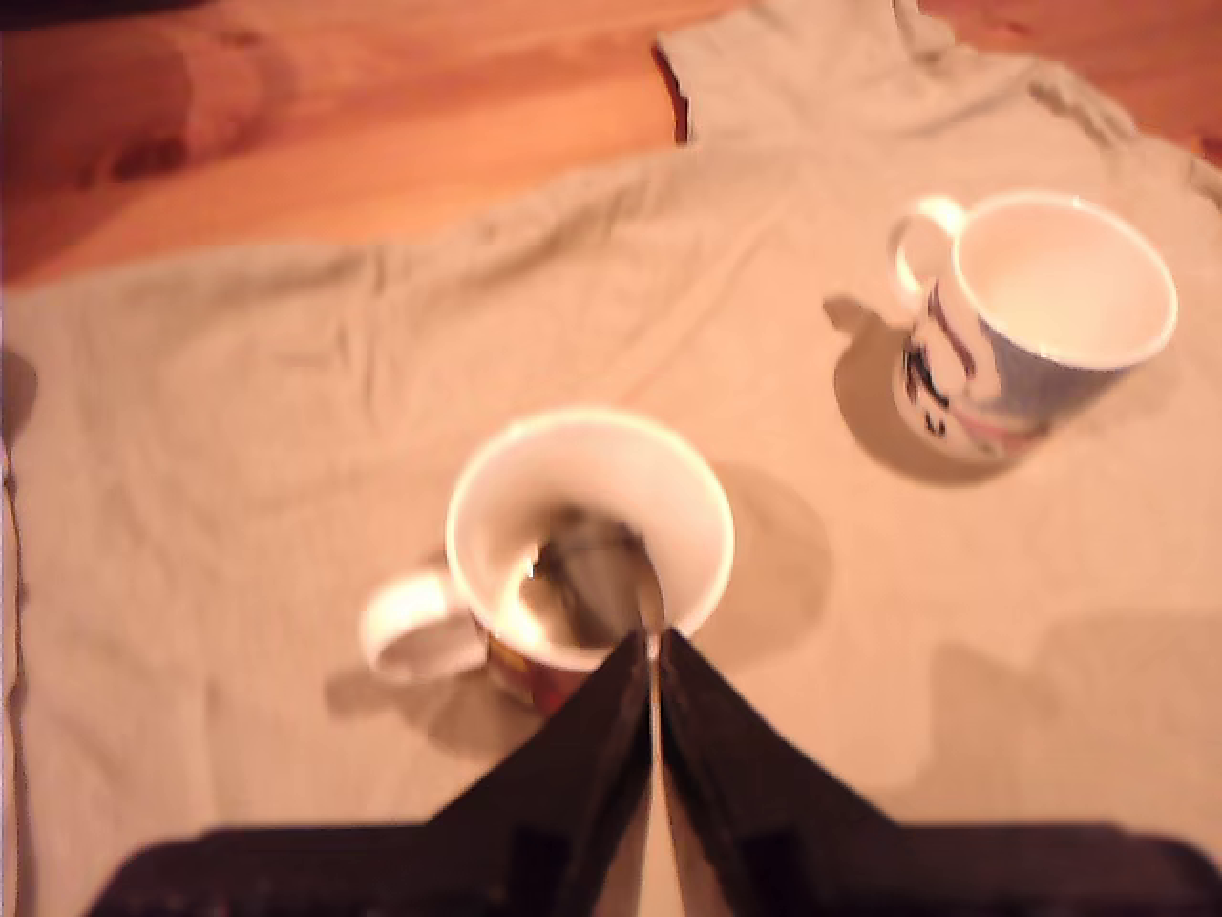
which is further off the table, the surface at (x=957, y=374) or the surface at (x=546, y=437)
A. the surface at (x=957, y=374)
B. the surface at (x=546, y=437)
B. the surface at (x=546, y=437)
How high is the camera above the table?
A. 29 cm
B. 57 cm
A. 29 cm
